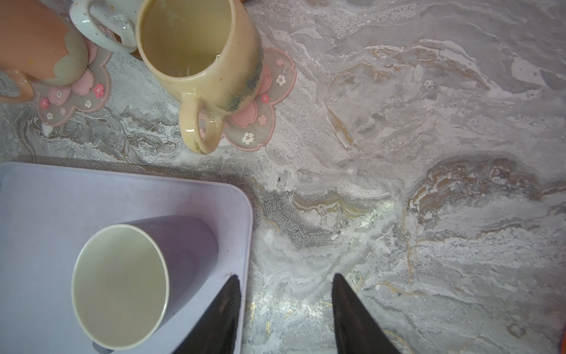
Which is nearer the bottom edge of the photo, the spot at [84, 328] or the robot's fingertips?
the spot at [84, 328]
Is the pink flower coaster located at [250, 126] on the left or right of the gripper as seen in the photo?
left
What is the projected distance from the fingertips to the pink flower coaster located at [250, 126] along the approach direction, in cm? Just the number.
17.4
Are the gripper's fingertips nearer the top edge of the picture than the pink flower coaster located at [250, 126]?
no
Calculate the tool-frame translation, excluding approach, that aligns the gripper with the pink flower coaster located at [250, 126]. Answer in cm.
left: 3.8 and up: 2.7
